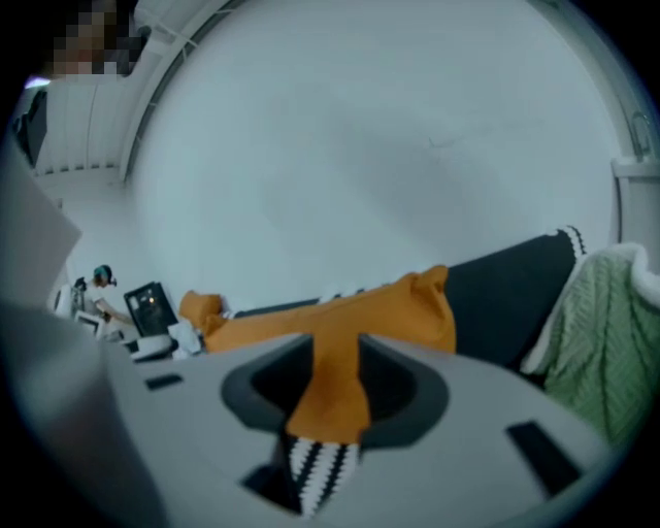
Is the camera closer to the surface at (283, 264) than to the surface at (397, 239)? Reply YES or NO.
NO
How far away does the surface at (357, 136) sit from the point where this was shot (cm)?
30.7
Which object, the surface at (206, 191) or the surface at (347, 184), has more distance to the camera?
surface at (206, 191)
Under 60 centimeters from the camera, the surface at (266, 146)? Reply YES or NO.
YES
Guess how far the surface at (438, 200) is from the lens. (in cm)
29.2
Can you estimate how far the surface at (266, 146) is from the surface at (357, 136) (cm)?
26.9
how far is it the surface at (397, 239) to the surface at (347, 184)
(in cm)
17.7
